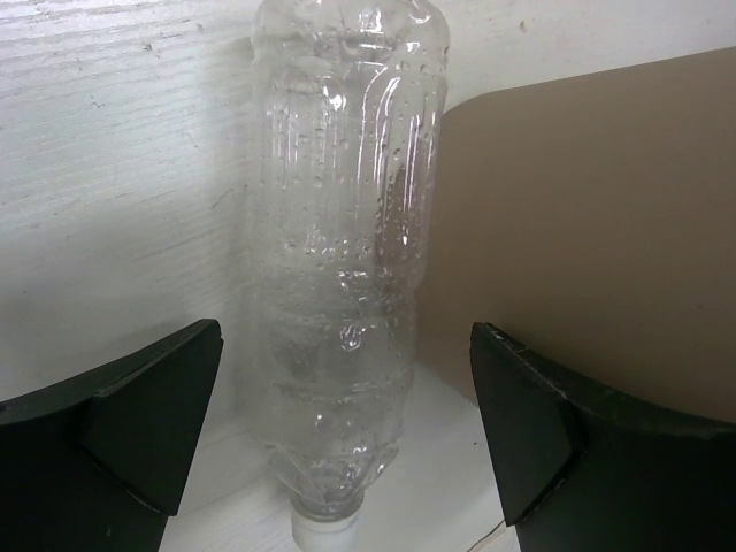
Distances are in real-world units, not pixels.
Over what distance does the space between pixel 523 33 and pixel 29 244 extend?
234 mm

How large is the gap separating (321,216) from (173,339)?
63 millimetres

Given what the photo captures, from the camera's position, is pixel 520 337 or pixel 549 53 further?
pixel 549 53

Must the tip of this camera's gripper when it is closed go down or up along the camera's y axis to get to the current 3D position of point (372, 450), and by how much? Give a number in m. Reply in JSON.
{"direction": "down", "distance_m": 0.054}

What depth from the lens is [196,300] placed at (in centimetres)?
17.3

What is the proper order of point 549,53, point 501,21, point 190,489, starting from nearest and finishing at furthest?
point 190,489 → point 501,21 → point 549,53

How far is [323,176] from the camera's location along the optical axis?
15.1 cm

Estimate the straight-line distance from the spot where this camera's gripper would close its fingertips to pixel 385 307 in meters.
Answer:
0.030

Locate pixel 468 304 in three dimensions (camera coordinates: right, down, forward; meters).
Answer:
(0.040, 0.009, 0.165)

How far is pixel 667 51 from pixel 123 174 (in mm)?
344

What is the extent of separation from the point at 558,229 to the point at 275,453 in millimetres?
140

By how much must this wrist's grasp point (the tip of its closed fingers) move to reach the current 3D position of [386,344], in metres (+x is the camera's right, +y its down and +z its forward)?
(0.016, 0.009, 0.030)

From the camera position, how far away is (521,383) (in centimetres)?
10.2

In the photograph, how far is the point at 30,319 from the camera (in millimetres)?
146

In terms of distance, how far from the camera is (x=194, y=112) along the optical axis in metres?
0.155

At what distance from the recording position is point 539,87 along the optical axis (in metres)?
0.170

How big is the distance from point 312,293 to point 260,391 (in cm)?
5.2

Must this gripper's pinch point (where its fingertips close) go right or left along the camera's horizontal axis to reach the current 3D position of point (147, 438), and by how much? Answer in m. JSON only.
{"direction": "left", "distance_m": 0.043}

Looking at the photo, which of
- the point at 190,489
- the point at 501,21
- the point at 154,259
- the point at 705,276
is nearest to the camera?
the point at 705,276

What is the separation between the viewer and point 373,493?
0.856 feet

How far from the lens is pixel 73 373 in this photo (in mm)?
157

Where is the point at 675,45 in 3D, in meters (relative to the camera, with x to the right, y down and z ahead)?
(0.215, -0.159, 0.303)

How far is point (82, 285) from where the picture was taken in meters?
0.151

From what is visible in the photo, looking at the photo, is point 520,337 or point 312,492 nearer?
point 520,337

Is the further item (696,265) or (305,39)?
(305,39)

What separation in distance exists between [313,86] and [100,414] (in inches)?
4.33

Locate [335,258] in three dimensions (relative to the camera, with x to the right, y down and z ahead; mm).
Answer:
(-9, -8, 161)
